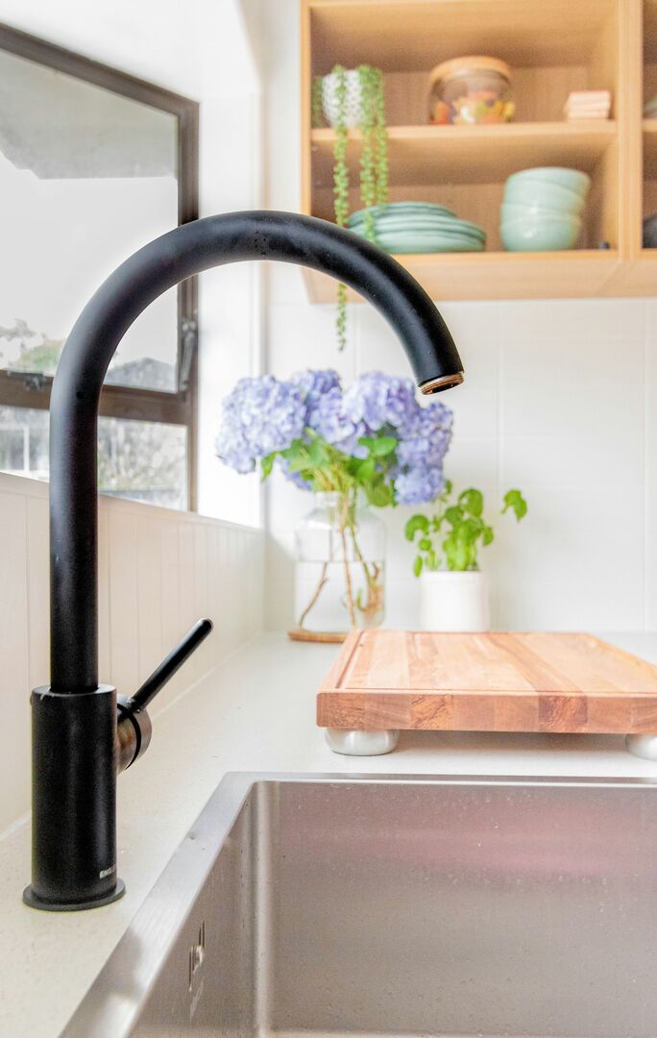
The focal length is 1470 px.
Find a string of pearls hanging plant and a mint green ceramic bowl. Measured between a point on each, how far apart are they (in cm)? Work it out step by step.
String of pearls hanging plant: pixel (368, 118), depth ≈ 241.6 cm
Mint green ceramic bowl: pixel (556, 178), depth ≈ 242.3 cm
Gap across the image ≈ 32.6 cm
Depth gap = 242.3 − 241.6 = 0.7 cm
Straight-line distance = √(gap across the image² + depth gap²) = √(32.6² + 0.7²) = 32.6 cm
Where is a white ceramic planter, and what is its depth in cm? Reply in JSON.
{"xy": [453, 601], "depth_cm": 241.1}
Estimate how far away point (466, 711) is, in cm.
167.3
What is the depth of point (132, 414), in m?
2.477
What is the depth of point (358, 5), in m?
2.421
